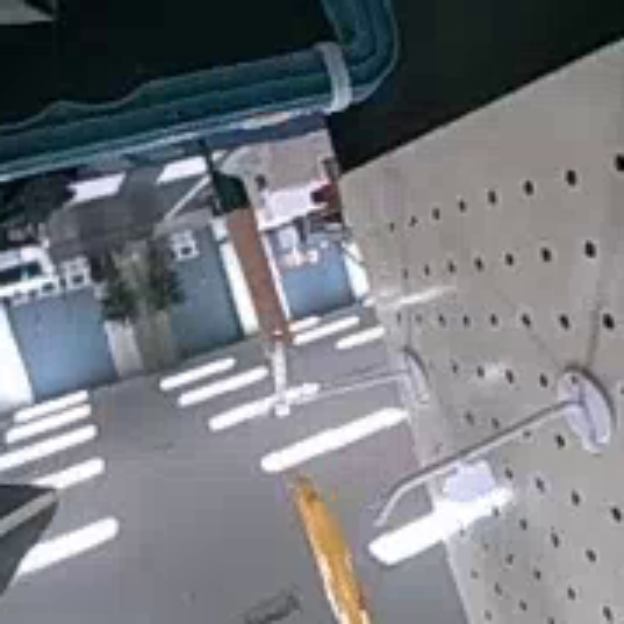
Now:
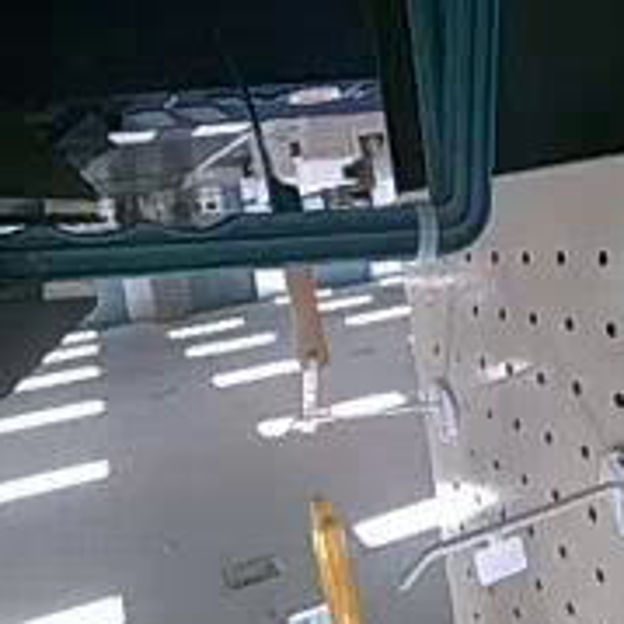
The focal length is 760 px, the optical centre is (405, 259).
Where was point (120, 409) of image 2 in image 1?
[120, 466]
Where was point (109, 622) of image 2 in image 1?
out of view
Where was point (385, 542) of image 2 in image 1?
[399, 558]
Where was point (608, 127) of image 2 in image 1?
[518, 67]
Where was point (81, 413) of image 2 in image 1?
[83, 475]
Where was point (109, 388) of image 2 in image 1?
[107, 447]
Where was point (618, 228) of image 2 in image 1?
[536, 156]
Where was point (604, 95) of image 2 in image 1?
[511, 38]
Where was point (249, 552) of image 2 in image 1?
[266, 590]
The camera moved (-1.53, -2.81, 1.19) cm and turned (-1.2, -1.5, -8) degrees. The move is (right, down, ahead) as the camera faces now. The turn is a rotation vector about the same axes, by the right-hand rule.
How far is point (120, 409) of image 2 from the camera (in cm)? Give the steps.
In image 1: (120, 466)
Lens distortion: small
With the camera's turn undone = (120, 466) rotated by (1.2, 1.5, 8) degrees = (119, 408)
Disparity in x = 119 - 120 = -1 px, too small to triangulate
Estimated depth: about 404.1 cm
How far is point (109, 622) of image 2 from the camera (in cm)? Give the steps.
In image 1: out of view, so can't triangulate
Estimated depth: about 323.3 cm
